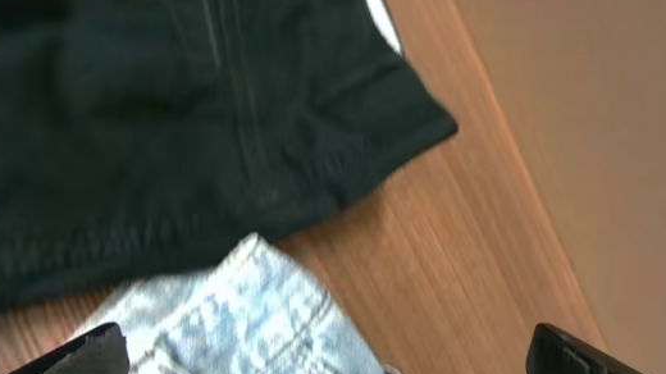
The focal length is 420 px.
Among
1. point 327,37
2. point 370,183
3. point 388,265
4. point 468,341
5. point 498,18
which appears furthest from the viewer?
point 498,18

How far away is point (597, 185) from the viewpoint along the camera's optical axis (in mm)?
339

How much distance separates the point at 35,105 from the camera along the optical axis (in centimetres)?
13.9

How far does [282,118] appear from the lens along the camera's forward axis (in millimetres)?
207

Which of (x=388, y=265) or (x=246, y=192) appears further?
(x=388, y=265)

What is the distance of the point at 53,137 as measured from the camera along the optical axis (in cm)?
14.0

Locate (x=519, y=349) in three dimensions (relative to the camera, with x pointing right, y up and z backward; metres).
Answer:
(0.145, -0.126, -0.318)

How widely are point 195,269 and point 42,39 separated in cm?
10.1

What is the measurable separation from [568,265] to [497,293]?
0.357 feet

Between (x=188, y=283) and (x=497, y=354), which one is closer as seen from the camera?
(x=188, y=283)

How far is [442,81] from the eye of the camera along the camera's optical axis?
34.7 cm

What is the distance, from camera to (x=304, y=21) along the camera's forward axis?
22.0 cm

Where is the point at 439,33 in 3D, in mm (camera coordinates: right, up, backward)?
(92, 131, -361)

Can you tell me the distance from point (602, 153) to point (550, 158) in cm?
4.1

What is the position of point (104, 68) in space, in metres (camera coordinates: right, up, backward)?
(-0.088, 0.045, -0.159)

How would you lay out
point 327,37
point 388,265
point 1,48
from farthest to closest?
point 388,265, point 327,37, point 1,48

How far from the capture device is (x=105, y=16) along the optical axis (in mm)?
166

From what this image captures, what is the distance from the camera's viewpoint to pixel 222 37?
19.8 centimetres

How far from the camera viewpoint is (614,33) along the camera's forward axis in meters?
0.30

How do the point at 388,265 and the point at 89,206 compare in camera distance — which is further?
the point at 388,265

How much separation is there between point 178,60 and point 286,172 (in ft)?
0.22

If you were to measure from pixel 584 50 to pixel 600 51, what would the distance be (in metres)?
0.01
